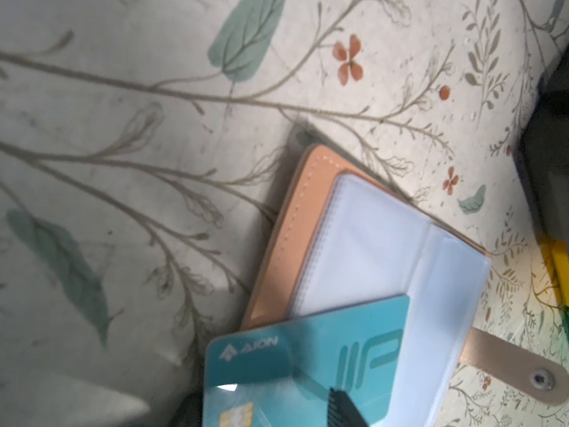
EE-frame delta to the teal credit card at (304,357): right: 0.5 inches, up: 0.2 inches, forward: 0.5 inches
EE-frame delta to the tan cover at (282,238): right: 0.2 inches, up: 1.7 inches, forward: 0.8 inches
